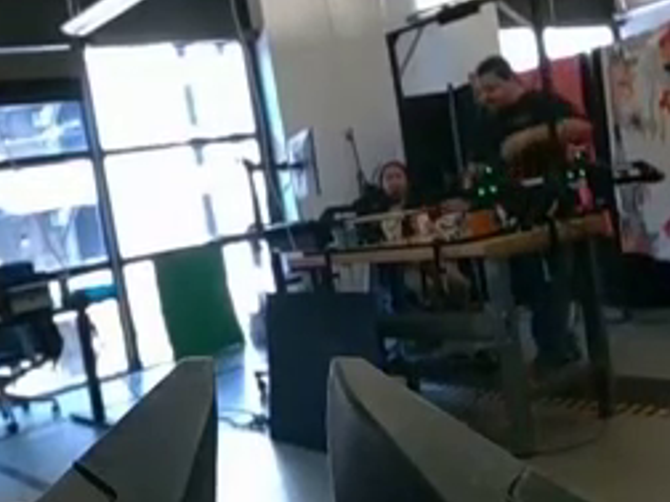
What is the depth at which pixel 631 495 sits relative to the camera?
215.4 cm

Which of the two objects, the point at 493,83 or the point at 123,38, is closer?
the point at 493,83

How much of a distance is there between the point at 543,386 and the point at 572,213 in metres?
0.668

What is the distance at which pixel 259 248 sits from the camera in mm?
4247

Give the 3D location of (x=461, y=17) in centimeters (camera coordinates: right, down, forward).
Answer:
(57.2, -109.0, 419.6)

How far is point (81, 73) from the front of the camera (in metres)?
4.132

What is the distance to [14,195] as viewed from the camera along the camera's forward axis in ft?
12.852

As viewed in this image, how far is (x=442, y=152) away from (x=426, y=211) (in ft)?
1.347

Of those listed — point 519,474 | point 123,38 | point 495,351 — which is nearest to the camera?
point 519,474

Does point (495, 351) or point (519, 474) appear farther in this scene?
point (495, 351)

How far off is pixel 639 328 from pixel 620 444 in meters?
1.522

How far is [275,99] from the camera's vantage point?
4.318 meters

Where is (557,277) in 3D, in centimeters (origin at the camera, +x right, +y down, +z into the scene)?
(75.9, 9.4, 317.6)

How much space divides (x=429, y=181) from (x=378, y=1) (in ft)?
5.022

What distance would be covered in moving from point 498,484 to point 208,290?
381.1 cm

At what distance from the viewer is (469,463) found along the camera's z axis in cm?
7.9

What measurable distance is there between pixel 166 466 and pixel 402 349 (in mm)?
3198

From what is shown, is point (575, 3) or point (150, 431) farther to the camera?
point (575, 3)

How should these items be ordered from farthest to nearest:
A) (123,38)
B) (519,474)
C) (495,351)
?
(123,38) → (495,351) → (519,474)

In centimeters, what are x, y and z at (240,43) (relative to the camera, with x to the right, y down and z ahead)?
(-49.8, -107.4, 450.4)

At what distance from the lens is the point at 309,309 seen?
302.2 cm

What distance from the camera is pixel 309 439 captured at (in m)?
2.897

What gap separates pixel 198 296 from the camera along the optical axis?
381.3 centimetres
